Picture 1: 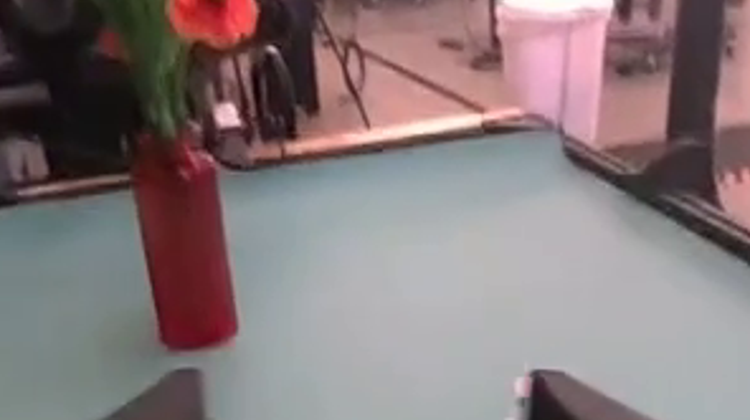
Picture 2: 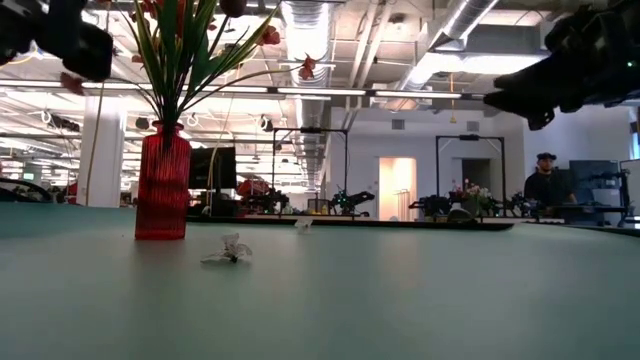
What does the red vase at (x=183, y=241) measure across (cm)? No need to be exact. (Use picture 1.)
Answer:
5 cm
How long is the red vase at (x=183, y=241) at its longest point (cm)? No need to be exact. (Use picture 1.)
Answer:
13 cm
